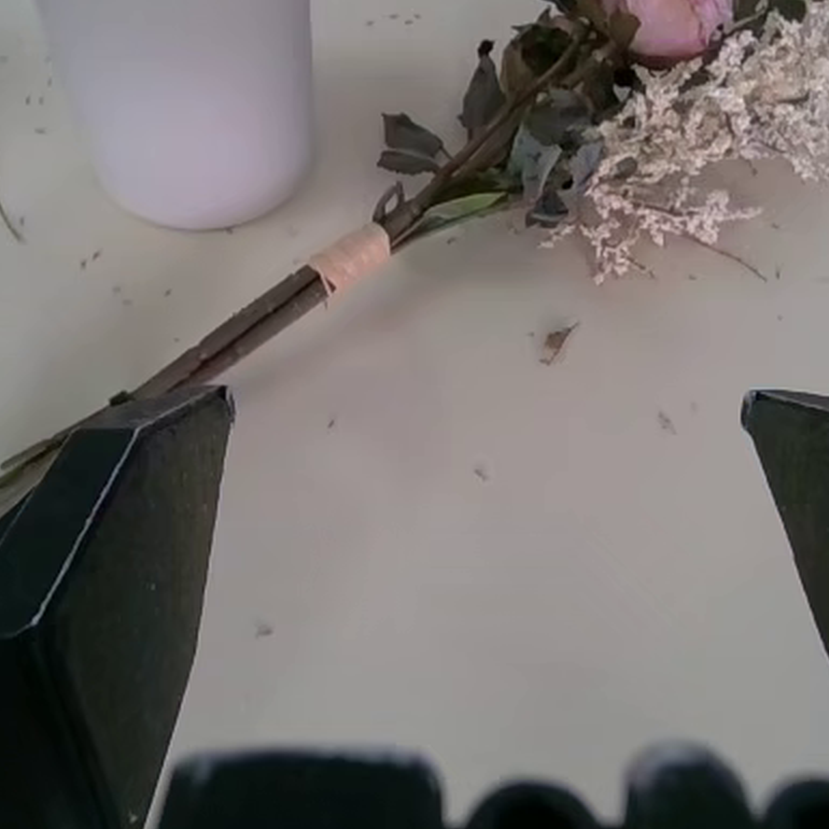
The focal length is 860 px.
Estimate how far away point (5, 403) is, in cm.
23.1
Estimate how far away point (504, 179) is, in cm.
24.9
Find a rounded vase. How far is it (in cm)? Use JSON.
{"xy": [160, 7], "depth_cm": 21.1}
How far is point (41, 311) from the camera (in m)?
0.251
